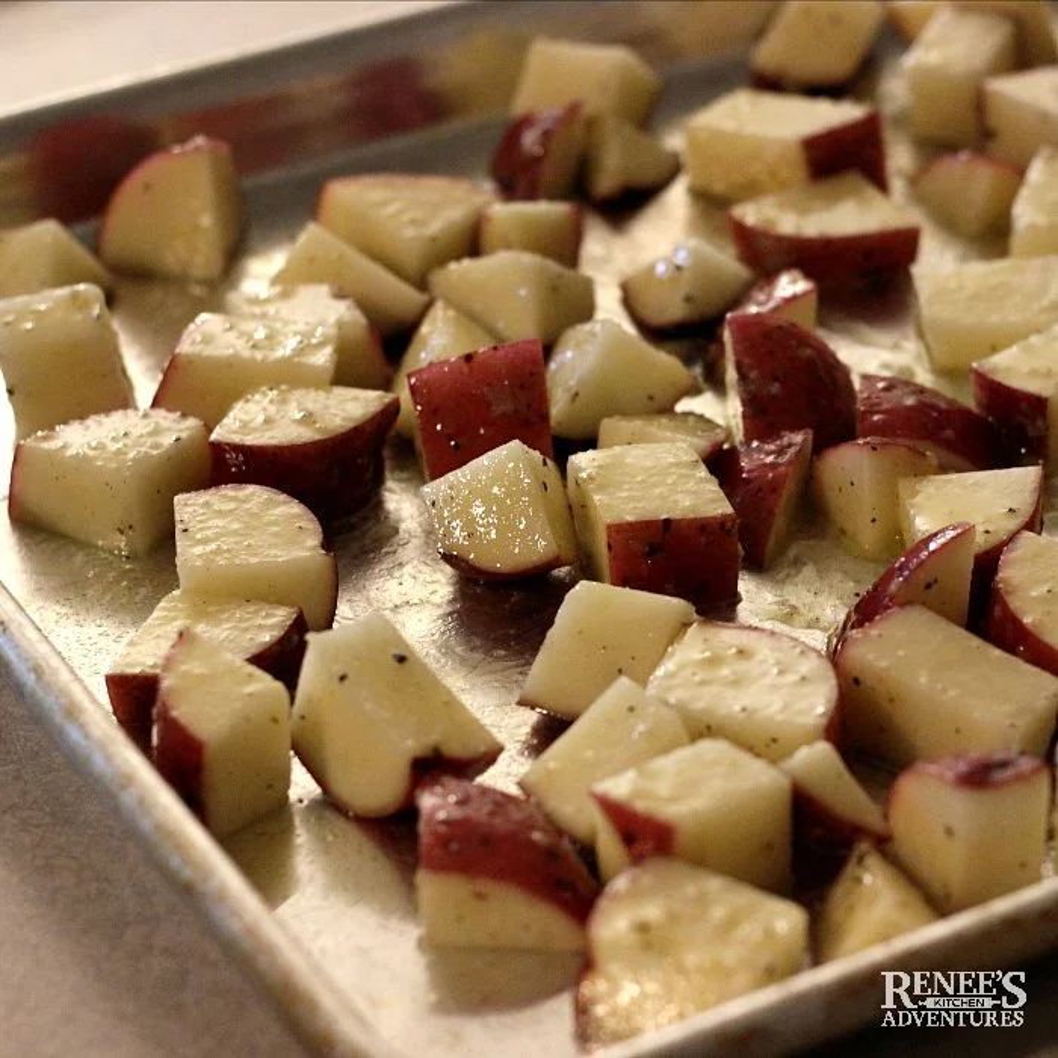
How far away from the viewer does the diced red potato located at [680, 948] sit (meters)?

about 0.36 m

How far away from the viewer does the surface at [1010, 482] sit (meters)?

about 0.46 m

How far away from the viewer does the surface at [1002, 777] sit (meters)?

about 0.37 m

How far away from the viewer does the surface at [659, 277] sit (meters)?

about 0.54 m

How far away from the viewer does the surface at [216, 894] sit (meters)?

about 0.37 m

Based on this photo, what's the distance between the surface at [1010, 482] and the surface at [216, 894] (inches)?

about 6 in

